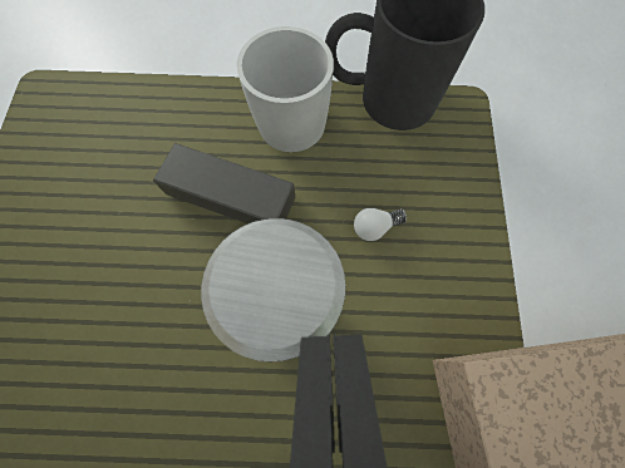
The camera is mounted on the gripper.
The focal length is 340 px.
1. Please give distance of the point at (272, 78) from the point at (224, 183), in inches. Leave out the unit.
4.1
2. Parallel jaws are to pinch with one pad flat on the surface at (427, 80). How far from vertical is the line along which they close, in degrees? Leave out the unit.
89
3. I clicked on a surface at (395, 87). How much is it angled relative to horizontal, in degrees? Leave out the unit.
89
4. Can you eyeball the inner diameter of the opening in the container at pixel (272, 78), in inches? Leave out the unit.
2.4
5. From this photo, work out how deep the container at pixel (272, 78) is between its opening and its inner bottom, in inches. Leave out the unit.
2.4
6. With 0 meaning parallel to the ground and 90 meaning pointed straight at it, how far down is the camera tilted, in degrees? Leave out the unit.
71
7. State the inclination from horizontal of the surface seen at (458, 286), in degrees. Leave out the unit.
0
